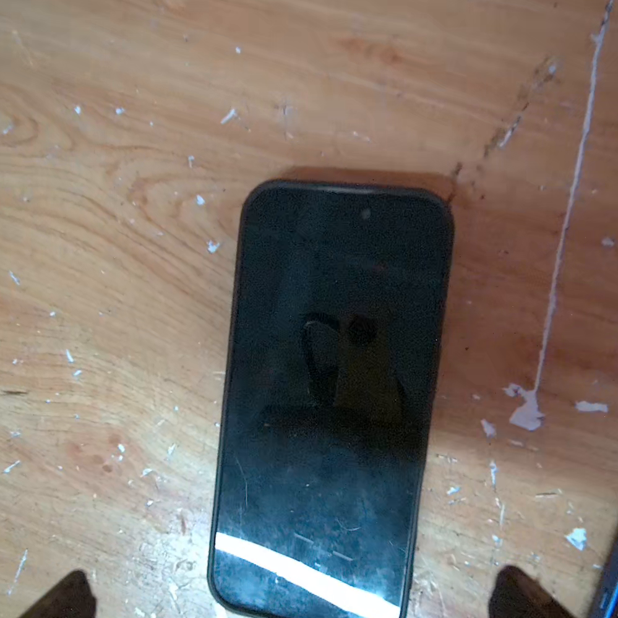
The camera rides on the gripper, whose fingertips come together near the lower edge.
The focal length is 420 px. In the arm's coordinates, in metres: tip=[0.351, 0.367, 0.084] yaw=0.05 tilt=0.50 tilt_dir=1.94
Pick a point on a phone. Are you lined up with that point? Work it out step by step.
Phone: pixel (343, 251)
Spot straight below the gripper: (325, 505)
Error right in the image: about 0.006 m
Error up in the image: about 0.086 m
Image right, in the arm's axes = (cos(yaw), sin(yaw)) = (cos(0.05), sin(0.05)) = (0.999, 0.050)
Image up, in the arm's axes = (-sin(yaw), cos(yaw)) = (-0.050, 0.999)
Move = error right * image right + error up * image up = 0.006 * (0.999, 0.050) + 0.086 * (-0.050, 0.999) = (0.002, 0.086) m
Target = tip + move = (0.351, 0.367) + (0.002, 0.086) = (0.353, 0.453) m
Length of the move = sqrt(0.002^2 + 0.086^2) = 0.086 m
Lined up (within 0.02 m)? 0.086 >= 0.02, so no
